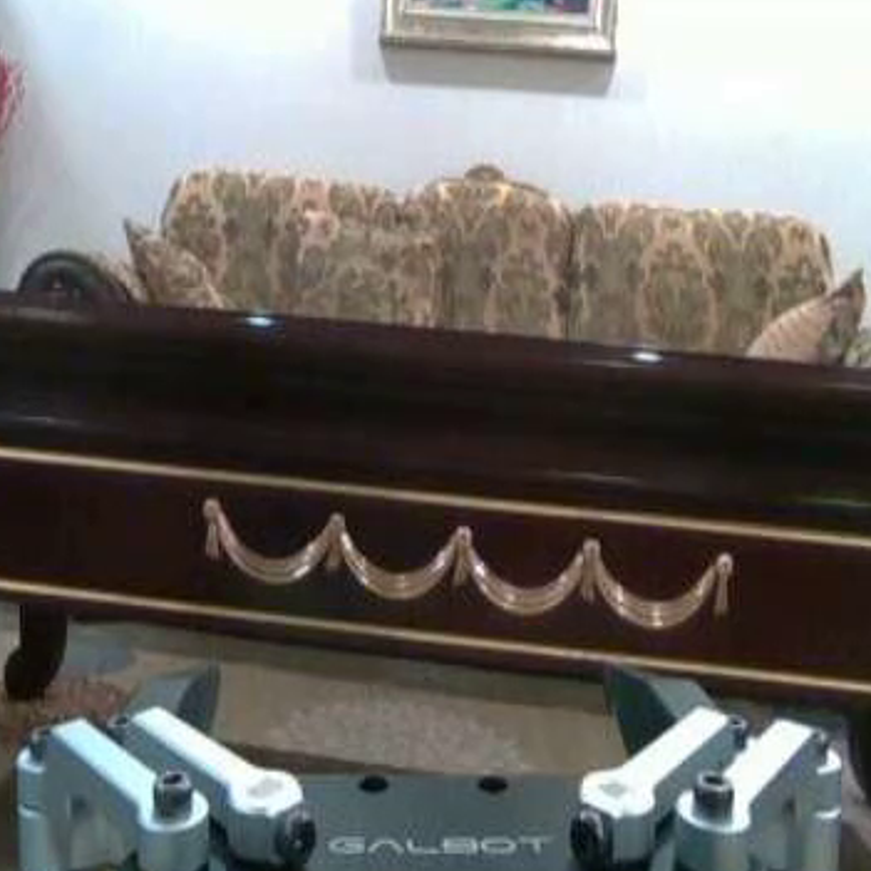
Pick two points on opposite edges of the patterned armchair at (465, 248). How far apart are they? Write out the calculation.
True size ≈ 198.5 cm
Edges: (160, 224), (833, 278)
Size in pixels = √((833 − 160)² + (278 − 224)²) = 675 px
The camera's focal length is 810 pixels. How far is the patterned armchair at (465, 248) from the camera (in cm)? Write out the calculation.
Depth = focal length × true size / size in pixels = 810 × 198.5 / 675 = 238.2 cm
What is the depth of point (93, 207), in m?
2.815
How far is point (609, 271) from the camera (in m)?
2.380
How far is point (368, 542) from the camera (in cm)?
68.7
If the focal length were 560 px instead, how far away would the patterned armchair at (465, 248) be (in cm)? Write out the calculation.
Depth = focal length × true size / size in pixels = 560 × 198.5 / 675 = 164.7 cm
